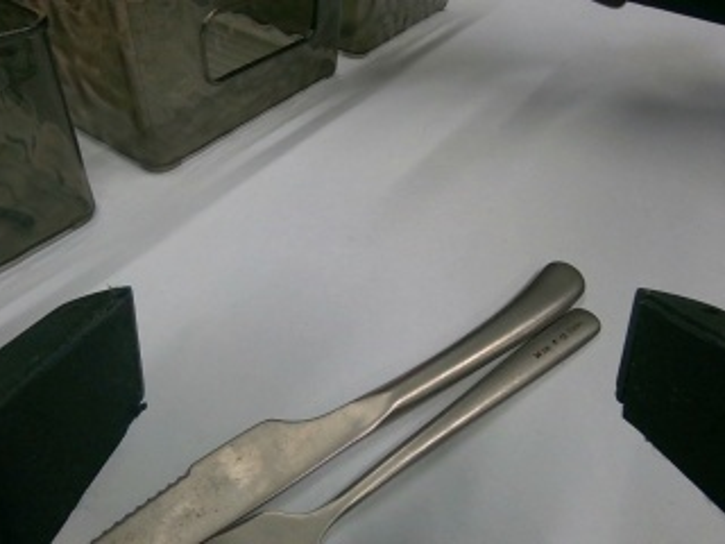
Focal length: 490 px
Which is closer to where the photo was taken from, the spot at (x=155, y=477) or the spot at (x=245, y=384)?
spot at (x=155, y=477)
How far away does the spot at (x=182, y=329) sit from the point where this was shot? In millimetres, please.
167
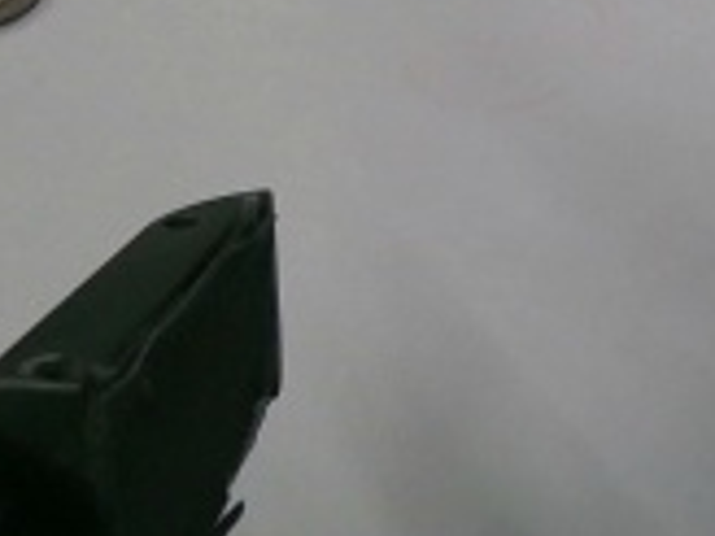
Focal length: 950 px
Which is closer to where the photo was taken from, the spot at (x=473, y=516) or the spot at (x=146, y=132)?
spot at (x=473, y=516)
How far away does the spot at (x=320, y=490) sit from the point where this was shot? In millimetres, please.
136
